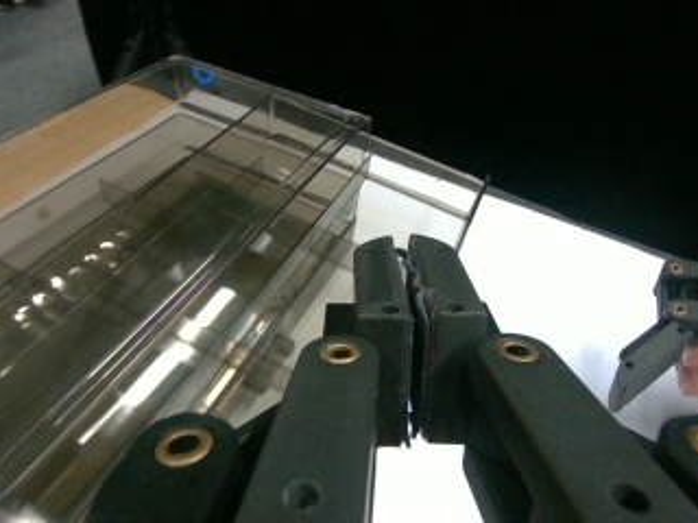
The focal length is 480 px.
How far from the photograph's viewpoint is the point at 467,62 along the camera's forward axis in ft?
3.330

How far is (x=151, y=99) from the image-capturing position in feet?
0.925

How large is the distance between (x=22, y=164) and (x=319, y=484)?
9.57 inches

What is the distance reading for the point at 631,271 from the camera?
0.356 m

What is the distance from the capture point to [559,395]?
6.3cm

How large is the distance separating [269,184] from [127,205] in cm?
8.7

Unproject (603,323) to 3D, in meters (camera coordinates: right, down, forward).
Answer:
(0.172, 0.042, 0.317)

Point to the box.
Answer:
(114, 286)

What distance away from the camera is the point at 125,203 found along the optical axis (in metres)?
0.292

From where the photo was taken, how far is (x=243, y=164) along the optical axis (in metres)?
0.303

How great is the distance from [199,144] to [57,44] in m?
1.827

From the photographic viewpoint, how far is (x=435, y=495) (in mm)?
228

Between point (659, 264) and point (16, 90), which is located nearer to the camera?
point (659, 264)

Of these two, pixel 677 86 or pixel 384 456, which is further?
pixel 677 86

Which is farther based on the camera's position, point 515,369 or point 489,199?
point 489,199

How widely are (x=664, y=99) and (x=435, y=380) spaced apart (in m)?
1.087

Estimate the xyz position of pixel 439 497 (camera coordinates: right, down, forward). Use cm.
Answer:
(4.4, 11.5, 22.8)

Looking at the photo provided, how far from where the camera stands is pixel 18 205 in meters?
0.232
